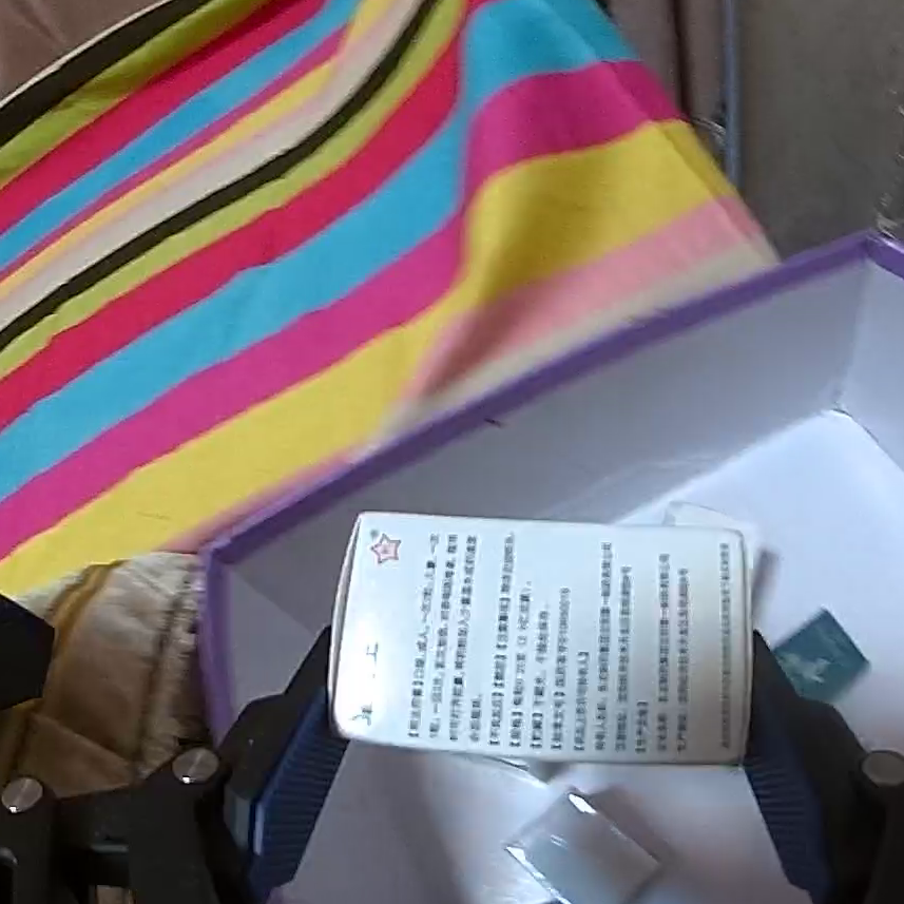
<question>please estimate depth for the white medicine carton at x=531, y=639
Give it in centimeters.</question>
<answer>I'd say 9.7 centimeters.</answer>
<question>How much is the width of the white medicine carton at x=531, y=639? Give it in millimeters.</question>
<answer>About 38 millimeters, judging by the image.</answer>
